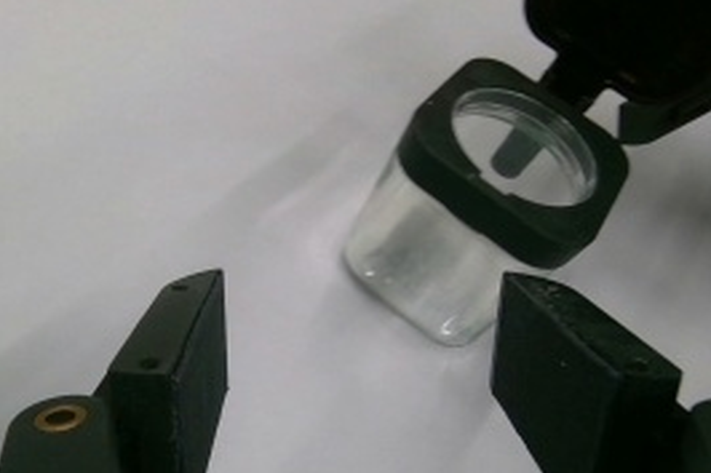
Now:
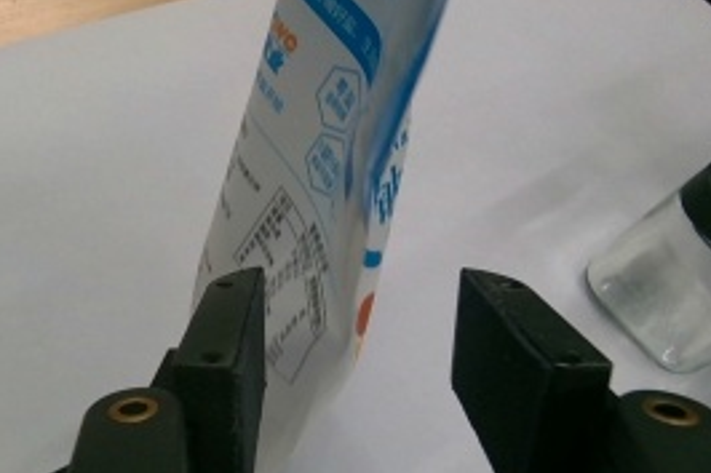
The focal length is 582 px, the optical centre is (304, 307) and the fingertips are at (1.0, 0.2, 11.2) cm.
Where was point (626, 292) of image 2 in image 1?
[392, 265]
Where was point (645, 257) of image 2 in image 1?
[405, 223]
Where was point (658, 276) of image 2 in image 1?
[427, 239]
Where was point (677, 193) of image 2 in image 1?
[396, 151]
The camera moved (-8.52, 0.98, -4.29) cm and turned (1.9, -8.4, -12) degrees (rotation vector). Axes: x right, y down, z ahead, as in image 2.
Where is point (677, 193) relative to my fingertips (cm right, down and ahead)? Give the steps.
In image 1: (396, 151)
Lens distortion: small
Corrected for the turn = (396, 151) rotated by (-1.9, 8.4, 12) degrees = (514, 198)
Shift in x = 514 - 677 = -163 px
Pixels from centre = 514 - 304 = 210 px
Depth = (focal length · move right - pixels from centre · move ahead) / shift = (582 · (-8.52) - 210 · (-4.29)) / (-163) = (-4958.64 - (-900.9)) / (-163) = -4057.74 / (-163) = 24.9 cm
Right of the camera = (x - centre x) · depth / focal length = (677 - 304) · 24.9 / 582 = 16.0 cm
Down from the camera = (y - centre y) · depth / focal length = (193 - 307) · 24.9 / 582 = -4.9 cm
Offset = (right, down, depth) - fingertips = (16.0, -4.9, 24.9) - (1.0, 0.2, 11.2) = (15.0, -5.1, 13.7) cm
Between the fingers? no
